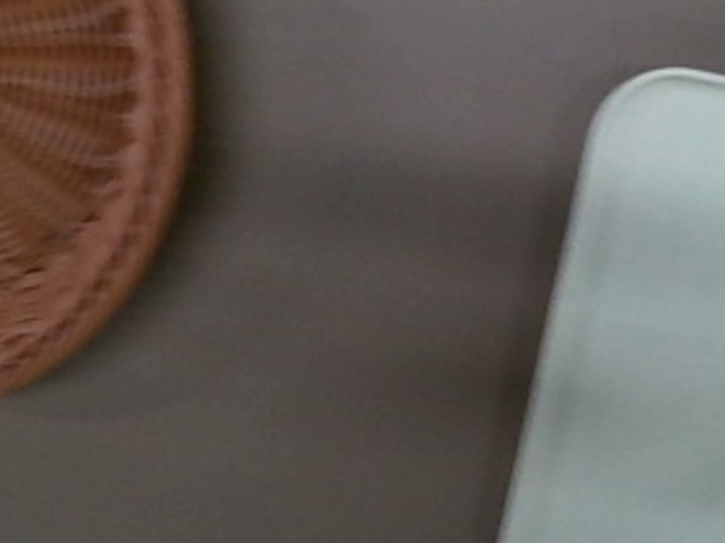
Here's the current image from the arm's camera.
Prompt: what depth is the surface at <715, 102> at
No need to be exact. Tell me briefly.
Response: 41 cm.

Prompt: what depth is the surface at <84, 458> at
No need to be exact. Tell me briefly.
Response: 50 cm.

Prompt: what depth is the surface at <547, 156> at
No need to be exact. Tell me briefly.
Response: 43 cm.

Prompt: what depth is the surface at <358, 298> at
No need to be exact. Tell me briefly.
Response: 46 cm.

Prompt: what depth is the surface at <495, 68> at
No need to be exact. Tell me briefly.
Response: 42 cm.

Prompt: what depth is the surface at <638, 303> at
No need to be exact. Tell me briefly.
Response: 44 cm.

